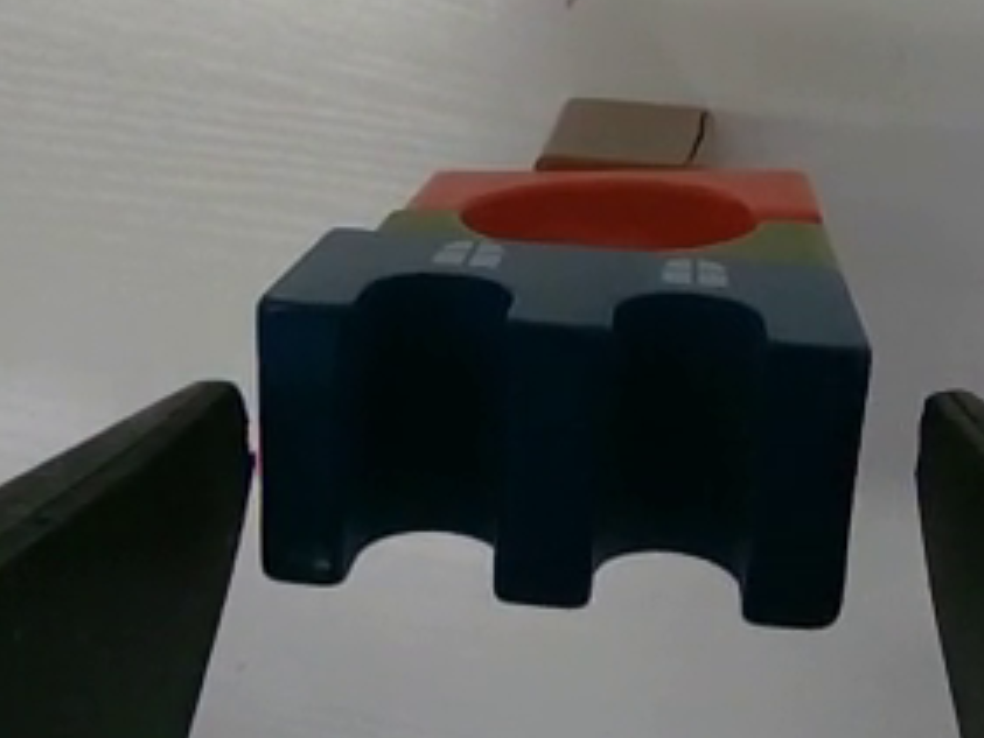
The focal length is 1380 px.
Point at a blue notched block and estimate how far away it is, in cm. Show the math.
Position in the image: (558, 421)
Endpoints: (260, 403), (857, 448)
Size in the image = √((857 - 260)² + (448 - 403)²) = 599 px
Physical size ≈ 6.0 cm
Depth = focal length × physical size / size in the image = 1380 × 6.0 / 599 = 13.8 cm
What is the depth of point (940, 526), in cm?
13.9
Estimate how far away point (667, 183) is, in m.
0.206
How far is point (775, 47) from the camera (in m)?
0.271
